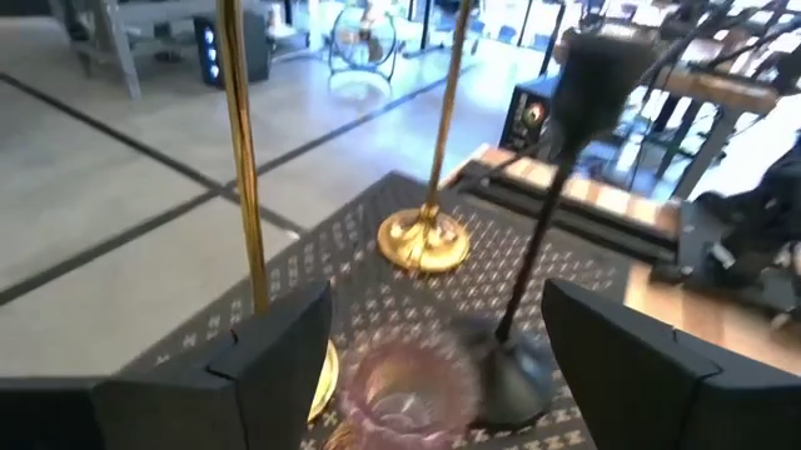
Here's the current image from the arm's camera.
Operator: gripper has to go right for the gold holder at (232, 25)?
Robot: no
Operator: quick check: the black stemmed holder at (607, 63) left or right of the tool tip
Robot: It's right for the black stemmed holder at (607, 63).
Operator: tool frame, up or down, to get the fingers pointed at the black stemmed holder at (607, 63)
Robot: You'd move up.
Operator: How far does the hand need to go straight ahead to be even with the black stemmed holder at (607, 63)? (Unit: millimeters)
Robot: Approx. 30 millimeters.
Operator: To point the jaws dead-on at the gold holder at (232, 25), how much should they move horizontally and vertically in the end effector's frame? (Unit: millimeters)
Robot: Go 55 millimeters left and 70 millimeters up.
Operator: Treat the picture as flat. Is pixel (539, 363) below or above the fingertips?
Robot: Pixel (539, 363) appears below the fingertips in the picture.
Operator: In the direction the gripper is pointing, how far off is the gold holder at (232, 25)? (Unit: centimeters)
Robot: 2.1 centimeters ahead.
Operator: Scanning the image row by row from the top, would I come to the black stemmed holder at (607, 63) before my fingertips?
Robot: Yes.
